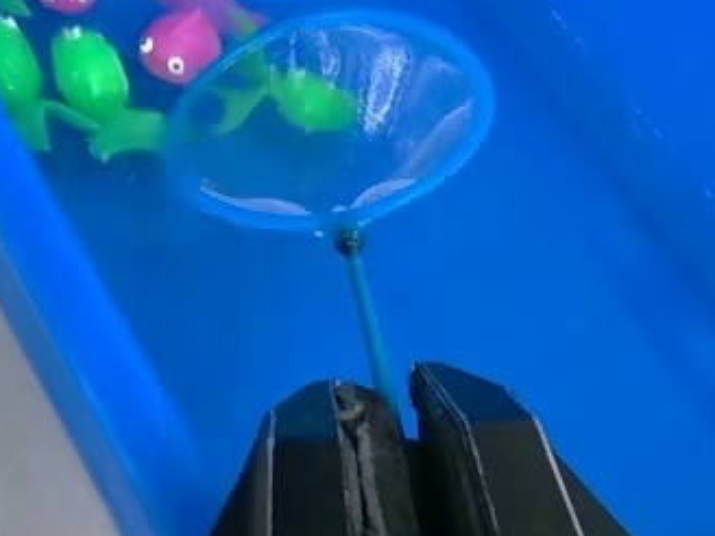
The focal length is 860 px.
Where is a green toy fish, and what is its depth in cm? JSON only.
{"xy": [90, 72], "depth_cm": 20.0}
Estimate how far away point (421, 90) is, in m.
0.187
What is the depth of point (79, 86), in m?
0.199
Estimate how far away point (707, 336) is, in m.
0.232
